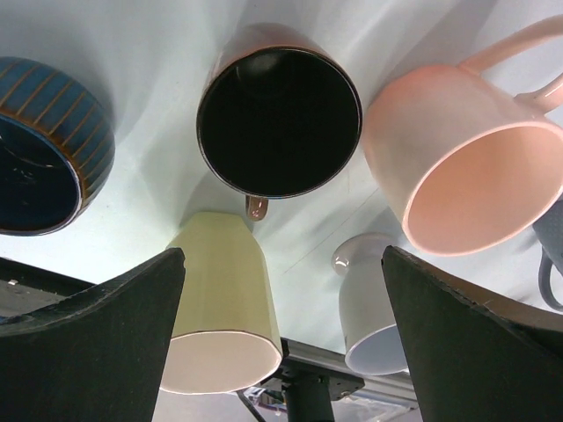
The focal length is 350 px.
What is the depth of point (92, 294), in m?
0.093
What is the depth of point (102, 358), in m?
0.083
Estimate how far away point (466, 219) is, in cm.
21.5
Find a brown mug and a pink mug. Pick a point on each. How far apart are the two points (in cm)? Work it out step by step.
Brown mug: pixel (280, 109), depth: about 20.7 cm
Pink mug: pixel (454, 176), depth: about 23.8 cm
Offset in the image plane: about 12.6 cm
Depth offset = 23.8 - 20.7 = 3.1 cm
Distance = sqrt(offset in the image plane^2 + depth offset^2) = sqrt(12.6^2 + 3.1^2) = 13.0 cm
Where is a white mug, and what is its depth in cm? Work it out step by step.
Position in the image: (374, 347)
Edges: (360, 235), (377, 375)
Size in the image = sqrt((377 - 360)^2 + (375 - 235)^2) = 141 px
Actual size: about 11.9 cm
Depth = focal length * actual size / size in the image = 350 * 11.9 / 141 = 29.5 cm
